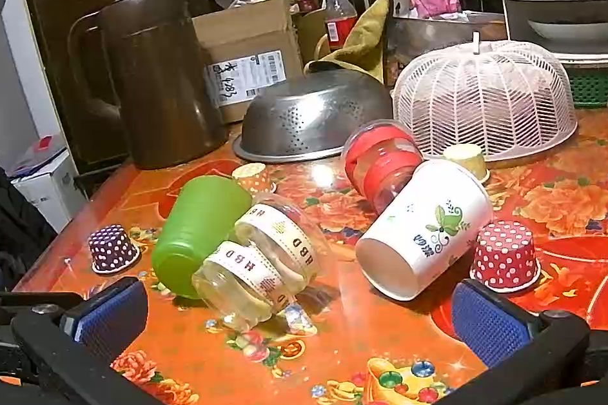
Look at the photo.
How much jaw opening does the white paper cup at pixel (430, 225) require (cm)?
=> Approximately 5.8 cm
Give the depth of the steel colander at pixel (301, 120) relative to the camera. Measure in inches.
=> Approximately 24.5 in
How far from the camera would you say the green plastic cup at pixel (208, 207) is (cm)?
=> Approximately 37.1 cm
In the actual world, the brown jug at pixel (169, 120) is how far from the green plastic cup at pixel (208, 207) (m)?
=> Approximately 0.361 m
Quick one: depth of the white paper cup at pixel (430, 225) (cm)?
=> Approximately 29.4 cm
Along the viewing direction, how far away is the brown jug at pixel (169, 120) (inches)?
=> Approximately 27.3 in
